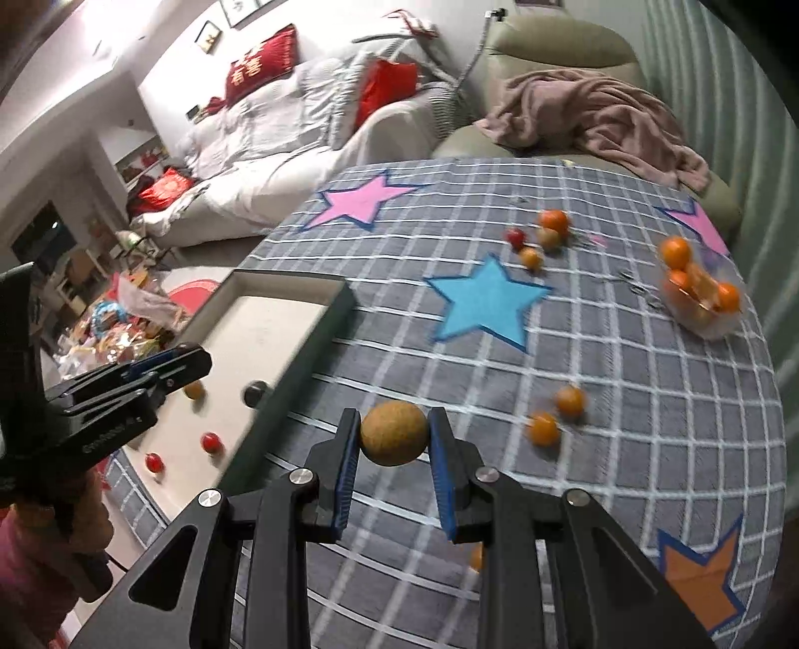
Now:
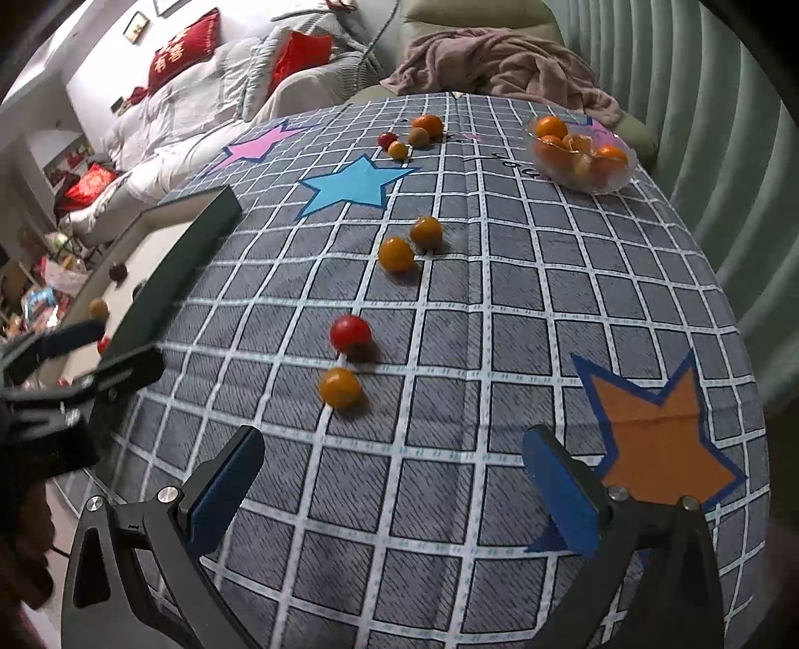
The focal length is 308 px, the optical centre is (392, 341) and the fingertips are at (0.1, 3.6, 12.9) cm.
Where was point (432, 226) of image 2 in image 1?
[579, 397]
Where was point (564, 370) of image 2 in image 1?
[650, 544]
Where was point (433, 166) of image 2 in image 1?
[565, 288]
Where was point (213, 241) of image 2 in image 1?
[329, 343]
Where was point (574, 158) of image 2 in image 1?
[700, 307]
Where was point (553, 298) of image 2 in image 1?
[659, 476]
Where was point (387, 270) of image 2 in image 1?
[532, 441]
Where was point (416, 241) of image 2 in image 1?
[561, 411]
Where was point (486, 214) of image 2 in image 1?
[621, 374]
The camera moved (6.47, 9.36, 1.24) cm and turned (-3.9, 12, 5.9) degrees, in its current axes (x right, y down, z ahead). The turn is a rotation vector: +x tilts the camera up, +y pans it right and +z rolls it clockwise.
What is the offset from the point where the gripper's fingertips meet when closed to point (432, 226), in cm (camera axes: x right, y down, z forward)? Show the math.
Match in image 1: (579, 397)
Lens distortion: too large to triangulate
Estimated depth ≈ 19.5 cm
Right of the camera ≈ 2.7 cm
Down from the camera ≈ -7.7 cm
From the fingertips = (right, down, depth) - fingertips = (2.7, -7.7, 19.5) - (0.1, 3.6, 12.9) = (2.6, -11.3, 6.6) cm
Would closing now pinch that exact spot? no
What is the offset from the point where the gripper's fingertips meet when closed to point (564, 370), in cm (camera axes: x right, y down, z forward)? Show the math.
Match in image 1: (650, 544)
Lens distortion: too large to triangulate
Estimated depth ≈ 14.5 cm
Right of the camera ≈ 9.2 cm
Down from the camera ≈ 1.6 cm
From the fingertips = (right, down, depth) - fingertips = (9.2, 1.6, 14.5) - (0.1, 3.6, 12.9) = (9.1, -2.0, 1.6) cm
Would closing now pinch that exact spot? no
